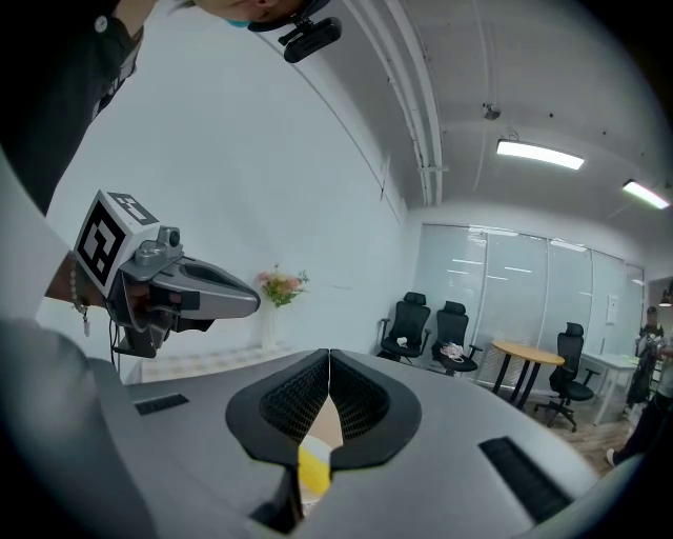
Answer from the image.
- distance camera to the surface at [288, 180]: 65 centimetres
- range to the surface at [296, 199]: 70 centimetres
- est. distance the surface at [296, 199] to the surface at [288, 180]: 9 centimetres
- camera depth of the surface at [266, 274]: 62 centimetres
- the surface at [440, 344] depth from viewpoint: 176 centimetres
